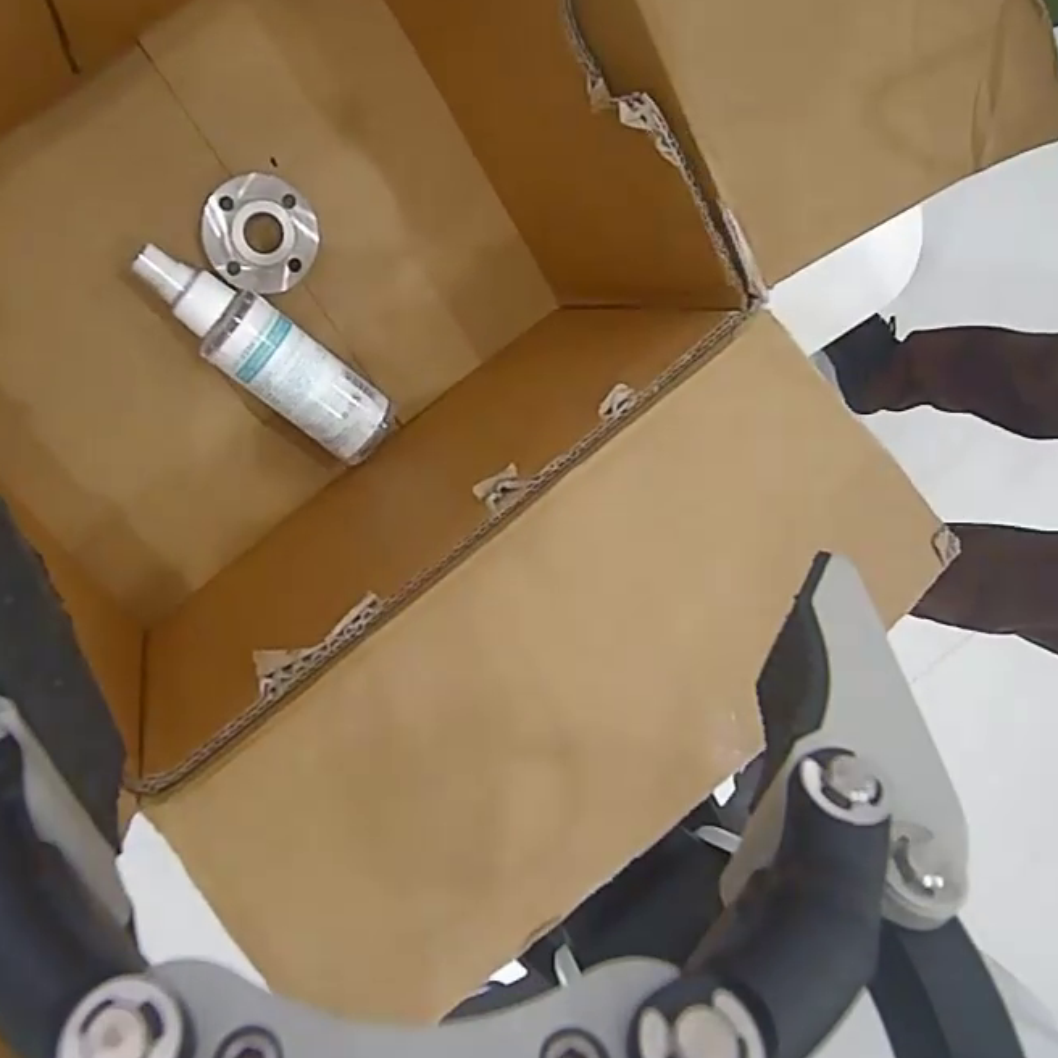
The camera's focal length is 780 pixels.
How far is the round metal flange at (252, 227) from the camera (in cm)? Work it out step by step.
Real span ≈ 5.6 cm
Edges: (212, 190), (304, 276)
Span in the image = √((304 - 212)² + (276 - 190)²) = 126 px
Depth = focal length × real span / span in the image = 780 × 5.6 / 126 = 34.7 cm
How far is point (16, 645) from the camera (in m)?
0.100
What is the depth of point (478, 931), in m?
0.260
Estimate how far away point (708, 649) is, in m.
0.270
